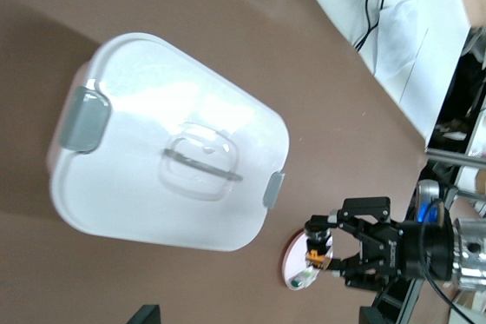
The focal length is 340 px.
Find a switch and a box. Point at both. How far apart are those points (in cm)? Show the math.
Switch: pixel (317, 260), depth ≈ 47.2 cm
Box: pixel (165, 177), depth ≈ 42.2 cm
Offset across the image ≈ 22.6 cm
Depth offset = 47.2 - 42.2 = 5.0 cm
Total distance = √(offset across the image² + depth offset²) = √(22.6² + 5.0²) = 23.1 cm
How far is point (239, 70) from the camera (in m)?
0.64
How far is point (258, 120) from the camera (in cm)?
51.0
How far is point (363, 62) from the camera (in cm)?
92.7
